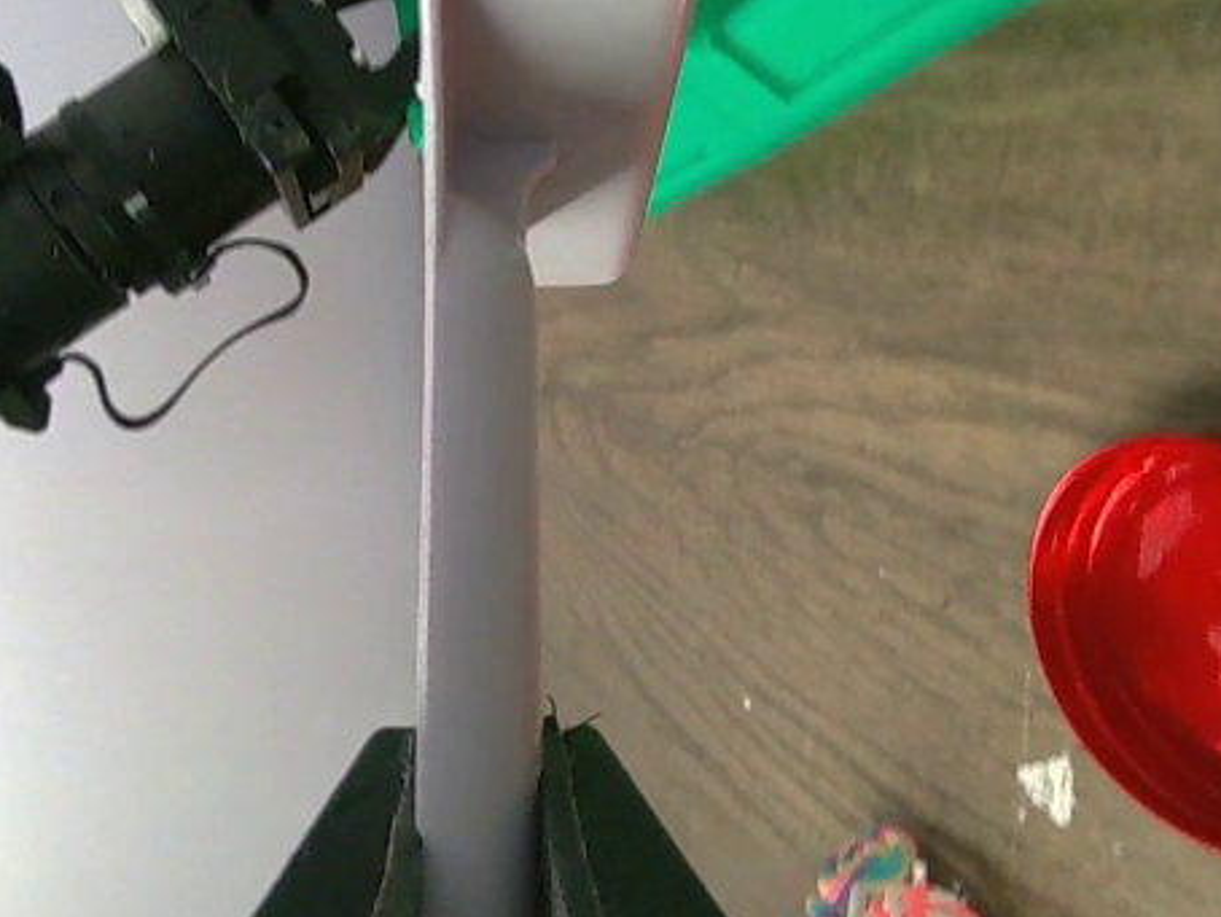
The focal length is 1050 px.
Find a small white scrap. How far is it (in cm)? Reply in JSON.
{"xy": [1047, 781], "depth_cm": 21.0}
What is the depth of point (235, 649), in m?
0.740
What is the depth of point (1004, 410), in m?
0.209
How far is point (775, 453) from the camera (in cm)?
29.4
